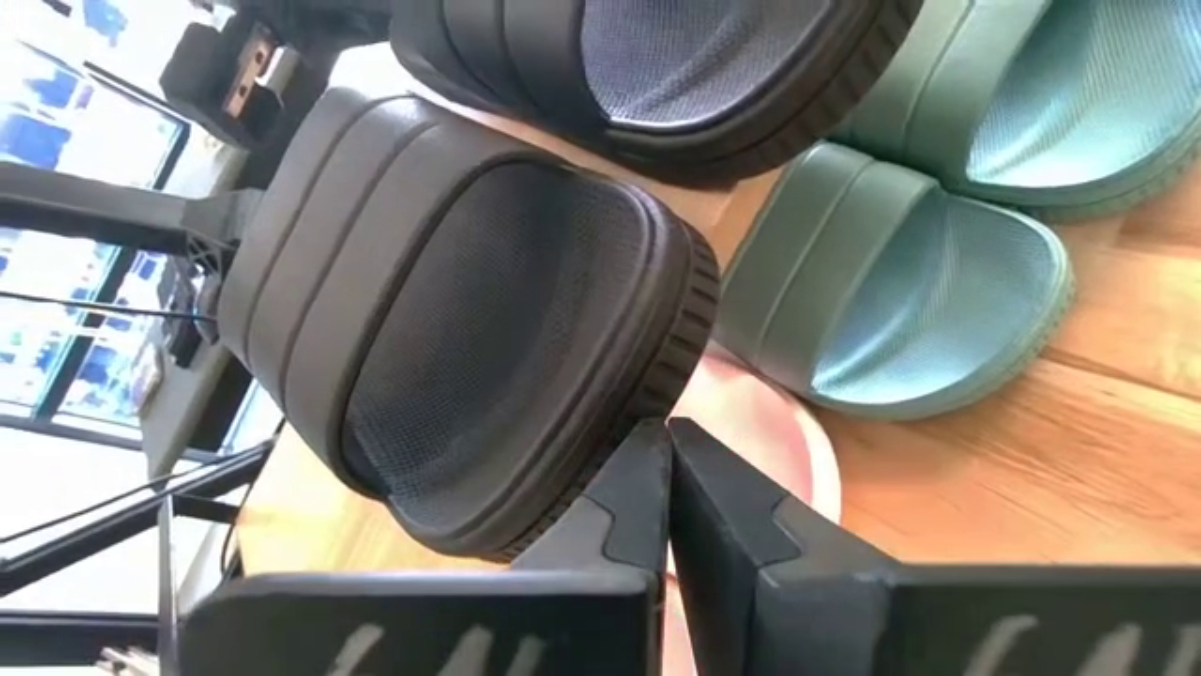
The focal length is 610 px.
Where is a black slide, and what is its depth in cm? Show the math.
Pixel: (470, 303)
Endpoints: (371, 496), (543, 152)
Apparent size = √((543 − 371)² + (496 − 152)²) = 385 px
Physical size ≈ 8.5 cm
Depth = focal length × physical size / apparent size = 610 × 8.5 / 385 = 13.5 cm
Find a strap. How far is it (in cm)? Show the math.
Pixel: (845, 199)
Endpoints: (747, 361), (872, 160)
Apparent size = √((872 − 747)² + (361 − 160)²) = 237 px
Physical size ≈ 9.4 cm
Depth = focal length × physical size / apparent size = 610 × 9.4 / 237 = 24.2 cm
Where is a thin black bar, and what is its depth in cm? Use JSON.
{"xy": [34, 564], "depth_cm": 49.4}
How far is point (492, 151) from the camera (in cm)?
13.2
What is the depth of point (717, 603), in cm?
7.3
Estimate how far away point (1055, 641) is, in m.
0.04
